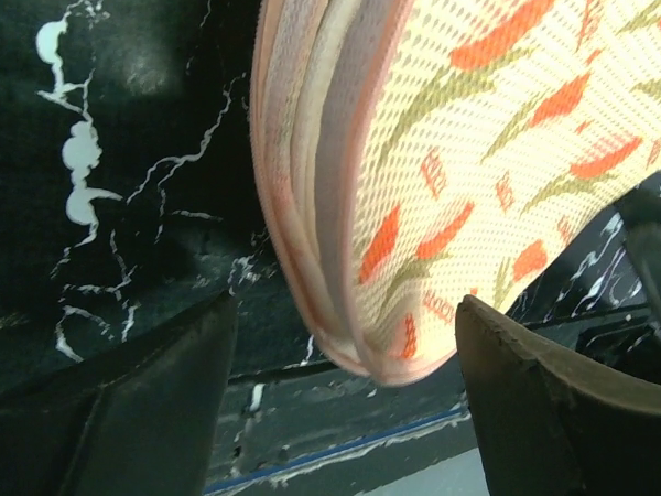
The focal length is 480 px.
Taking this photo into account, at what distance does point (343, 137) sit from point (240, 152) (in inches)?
2.44

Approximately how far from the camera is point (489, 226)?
0.160m

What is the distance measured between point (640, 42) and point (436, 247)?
0.084m

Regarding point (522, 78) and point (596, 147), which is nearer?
point (522, 78)

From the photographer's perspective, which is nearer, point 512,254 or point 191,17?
point 191,17

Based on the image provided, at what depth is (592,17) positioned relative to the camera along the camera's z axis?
0.376 ft

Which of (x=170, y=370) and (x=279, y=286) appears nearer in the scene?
(x=170, y=370)

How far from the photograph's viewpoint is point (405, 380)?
0.161m

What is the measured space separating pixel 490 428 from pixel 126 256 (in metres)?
0.113

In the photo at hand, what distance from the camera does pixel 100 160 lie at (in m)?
0.129

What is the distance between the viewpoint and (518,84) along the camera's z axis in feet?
0.385

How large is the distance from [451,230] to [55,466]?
114 mm

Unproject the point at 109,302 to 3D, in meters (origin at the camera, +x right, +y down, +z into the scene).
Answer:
(-0.069, 0.017, 0.152)

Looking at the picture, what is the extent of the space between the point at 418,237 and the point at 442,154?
0.083 ft

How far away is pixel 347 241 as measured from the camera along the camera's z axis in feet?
0.355

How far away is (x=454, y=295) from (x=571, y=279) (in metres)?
0.193

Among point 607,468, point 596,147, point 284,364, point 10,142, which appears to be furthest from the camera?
point 284,364

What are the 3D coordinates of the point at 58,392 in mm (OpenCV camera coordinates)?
(-42, 22, 75)

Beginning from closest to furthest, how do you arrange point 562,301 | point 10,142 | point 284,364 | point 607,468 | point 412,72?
1. point 607,468
2. point 412,72
3. point 10,142
4. point 284,364
5. point 562,301

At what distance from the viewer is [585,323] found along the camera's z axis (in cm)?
37.0

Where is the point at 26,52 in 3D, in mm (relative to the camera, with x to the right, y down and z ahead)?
(-68, -44, 109)

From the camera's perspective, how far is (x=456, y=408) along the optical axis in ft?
1.071

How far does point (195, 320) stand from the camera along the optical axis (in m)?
0.119
